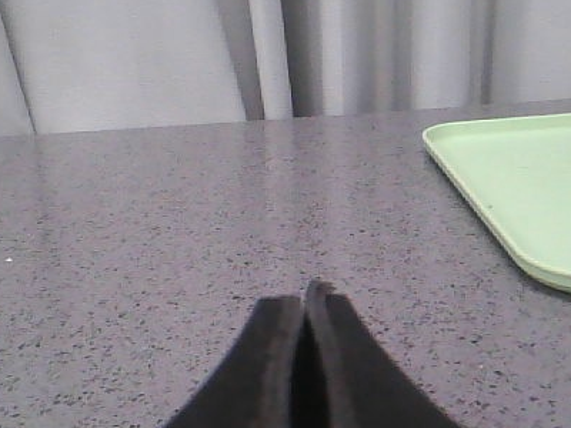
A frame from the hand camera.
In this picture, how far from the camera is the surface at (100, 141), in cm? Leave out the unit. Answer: 61.8
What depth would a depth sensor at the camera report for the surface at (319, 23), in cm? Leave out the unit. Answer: 63.0
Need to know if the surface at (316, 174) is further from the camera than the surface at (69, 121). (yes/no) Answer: no
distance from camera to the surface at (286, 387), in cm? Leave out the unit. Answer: 9.0
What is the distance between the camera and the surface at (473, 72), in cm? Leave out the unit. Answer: 66.8
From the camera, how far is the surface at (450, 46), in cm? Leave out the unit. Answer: 63.8
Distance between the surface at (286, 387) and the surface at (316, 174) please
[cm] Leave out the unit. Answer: 41.3
